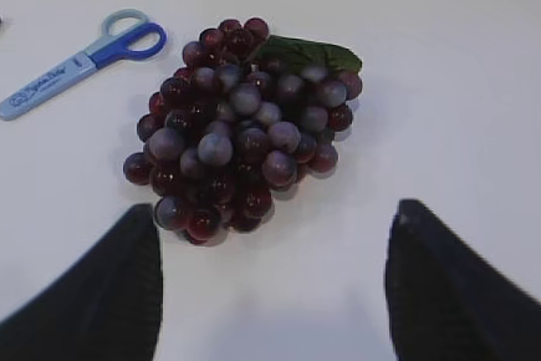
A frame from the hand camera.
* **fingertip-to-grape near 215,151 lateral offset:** 26 mm to the left
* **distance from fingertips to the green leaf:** 254 mm
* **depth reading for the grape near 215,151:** 315 mm
